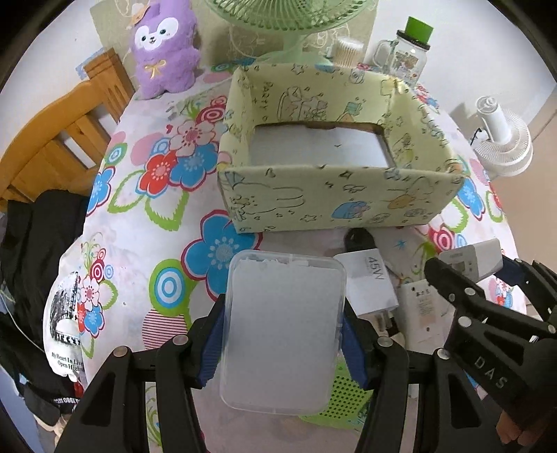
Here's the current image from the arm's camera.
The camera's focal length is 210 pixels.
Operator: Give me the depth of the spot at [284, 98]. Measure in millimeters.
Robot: 198 mm
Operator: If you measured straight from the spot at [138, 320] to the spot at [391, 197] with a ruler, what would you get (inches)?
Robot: 10.2 in
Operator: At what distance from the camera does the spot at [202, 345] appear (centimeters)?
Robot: 7.2 cm
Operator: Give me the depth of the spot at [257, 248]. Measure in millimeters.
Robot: 203 mm
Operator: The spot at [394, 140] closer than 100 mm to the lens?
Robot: nope
